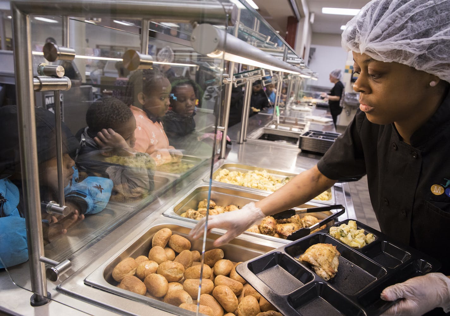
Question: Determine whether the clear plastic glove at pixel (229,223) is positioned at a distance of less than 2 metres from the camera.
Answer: Yes.

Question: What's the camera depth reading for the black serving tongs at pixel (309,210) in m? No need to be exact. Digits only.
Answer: 1.18

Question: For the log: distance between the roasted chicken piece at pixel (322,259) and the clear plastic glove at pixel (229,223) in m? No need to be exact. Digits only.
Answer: 0.22

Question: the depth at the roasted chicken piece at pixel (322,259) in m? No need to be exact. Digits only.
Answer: 0.78

